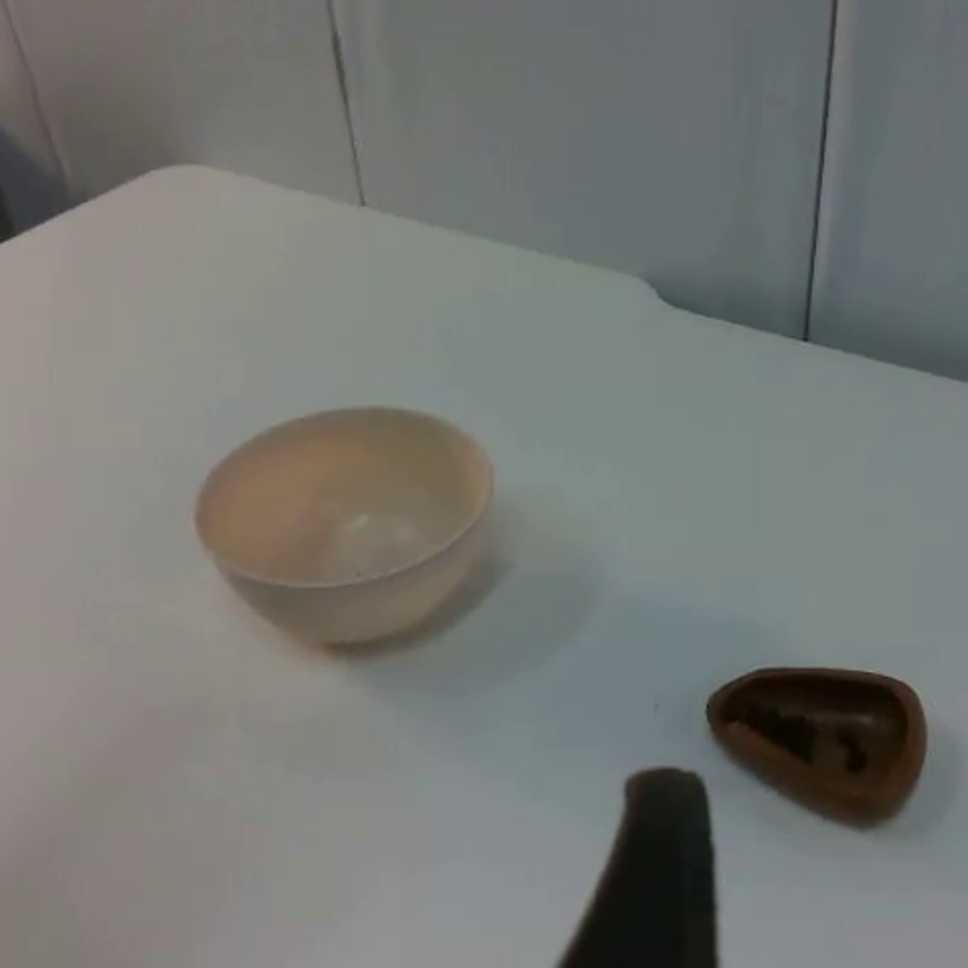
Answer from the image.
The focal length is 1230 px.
direction to move the bowl located at (347,519) to reach the cup located at (819,740), left or right: right
Toward the bowl located at (347,519), the cup located at (819,740) must move in the image in this vertical direction: up.
